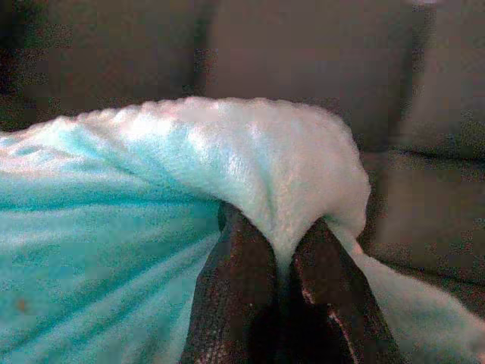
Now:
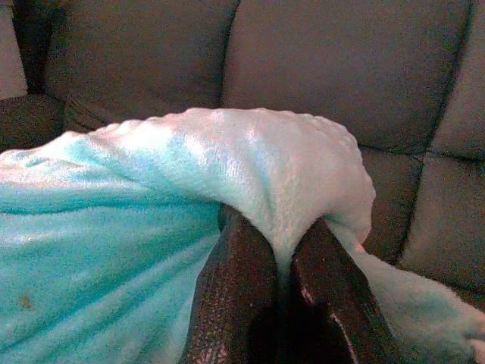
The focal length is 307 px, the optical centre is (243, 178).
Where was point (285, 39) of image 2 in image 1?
[260, 39]
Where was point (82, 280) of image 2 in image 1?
moved
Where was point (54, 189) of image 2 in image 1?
moved
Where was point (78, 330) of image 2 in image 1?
moved
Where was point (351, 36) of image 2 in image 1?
[322, 38]
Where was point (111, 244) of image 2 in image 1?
moved
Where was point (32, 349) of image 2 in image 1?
moved
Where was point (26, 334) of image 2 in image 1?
moved
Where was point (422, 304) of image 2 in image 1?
moved
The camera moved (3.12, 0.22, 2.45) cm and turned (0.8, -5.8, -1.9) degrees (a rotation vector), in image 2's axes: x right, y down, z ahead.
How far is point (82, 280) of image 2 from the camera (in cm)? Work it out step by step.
Match in image 1: it moved, so can't triangulate
Depth ≈ 8.7 cm
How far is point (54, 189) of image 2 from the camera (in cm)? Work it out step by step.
Match in image 1: it moved, so can't triangulate
Depth ≈ 10.0 cm
